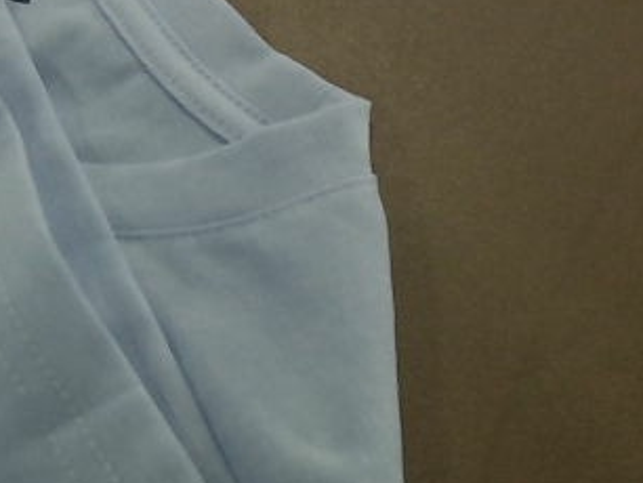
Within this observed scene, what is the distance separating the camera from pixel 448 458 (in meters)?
0.175

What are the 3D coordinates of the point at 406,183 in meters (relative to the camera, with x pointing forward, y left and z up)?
(0.201, -0.017, 0.012)

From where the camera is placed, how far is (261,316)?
0.613ft

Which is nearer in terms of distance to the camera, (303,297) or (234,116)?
(303,297)

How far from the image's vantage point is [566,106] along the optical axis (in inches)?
8.14

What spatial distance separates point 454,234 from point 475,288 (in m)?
0.012

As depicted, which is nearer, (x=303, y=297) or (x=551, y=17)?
(x=303, y=297)

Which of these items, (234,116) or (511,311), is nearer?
(511,311)

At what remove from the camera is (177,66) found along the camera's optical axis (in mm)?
216

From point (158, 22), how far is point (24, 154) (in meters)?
0.045

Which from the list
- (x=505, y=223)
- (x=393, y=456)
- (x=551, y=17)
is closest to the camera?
(x=393, y=456)

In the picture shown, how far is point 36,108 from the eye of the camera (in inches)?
8.33

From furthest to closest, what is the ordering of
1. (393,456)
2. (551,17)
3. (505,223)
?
(551,17), (505,223), (393,456)

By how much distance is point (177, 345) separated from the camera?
185 millimetres

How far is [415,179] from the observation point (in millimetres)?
202

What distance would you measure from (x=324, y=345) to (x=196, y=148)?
0.053 meters

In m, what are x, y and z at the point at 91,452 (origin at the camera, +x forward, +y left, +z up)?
(0.176, 0.042, -0.039)

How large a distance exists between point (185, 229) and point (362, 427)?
54mm

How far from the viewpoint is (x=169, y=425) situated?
178mm

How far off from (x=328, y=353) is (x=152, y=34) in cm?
8.8

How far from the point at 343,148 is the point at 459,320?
0.140ft

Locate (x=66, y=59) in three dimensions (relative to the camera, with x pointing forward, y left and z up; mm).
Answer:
(219, 58, 42)

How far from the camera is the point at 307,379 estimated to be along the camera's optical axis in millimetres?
181
